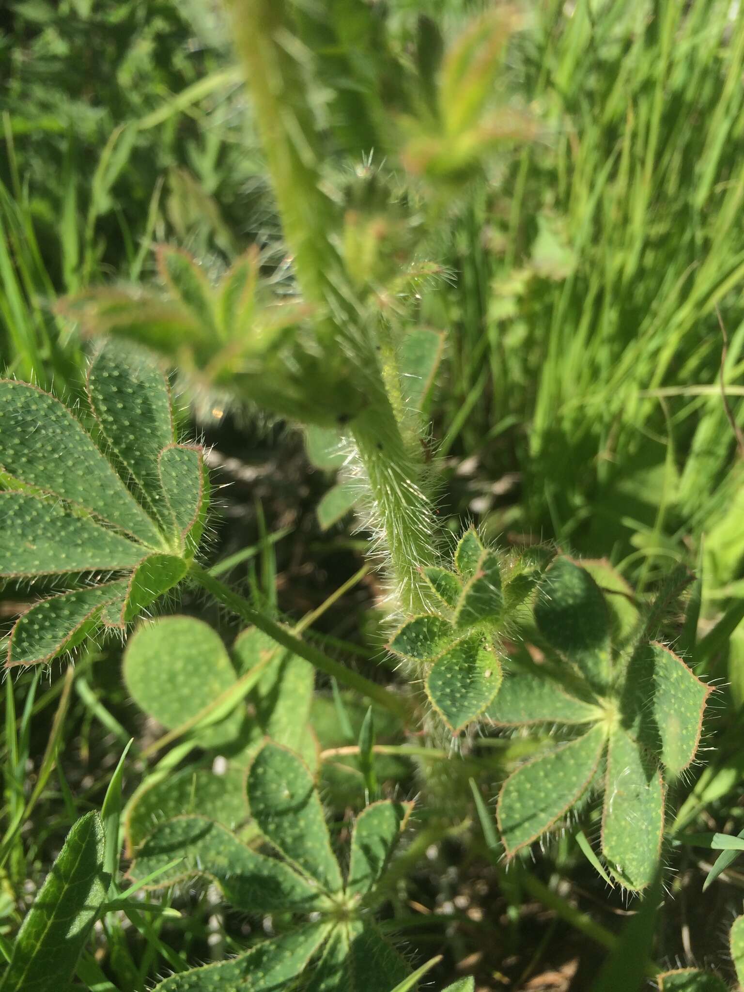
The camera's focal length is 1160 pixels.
How far apart, point to point, are the bright green foliage @ <613, 713> and the green leaflet @ <224, 866>? 5.9 centimeters
Looking at this photo, is the green leaflet @ <224, 866> or point <308, 339> farther from where the picture was taken? the green leaflet @ <224, 866>
In this picture, how far from the camera is the bright green foliage @ <613, 713>? 16.4 centimeters
need distance point <110, 443> to point <142, 585> 2.6 centimeters
Camera distance of point <142, 585>? 14.9 centimeters
What's the z-distance of point <110, 443> from the camera? 16.5 centimeters
Give me the range from the camera to point <438, 793>. 18.1 centimeters
What's the straight distance from point <308, 339> over to point <438, 793>? 8.8 centimeters
